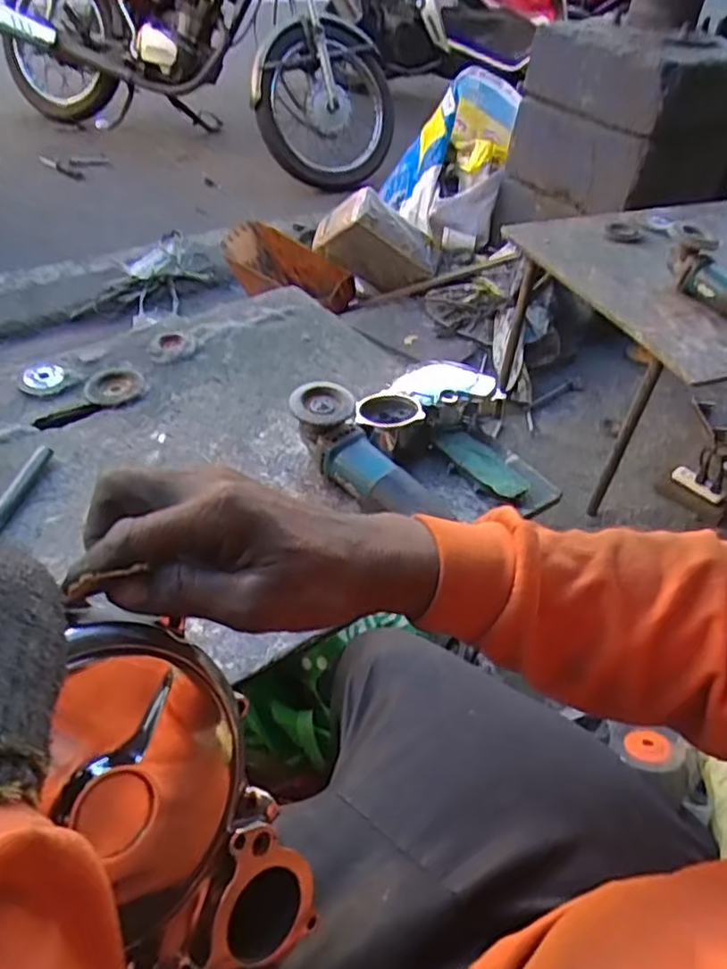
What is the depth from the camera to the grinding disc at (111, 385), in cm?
100.1
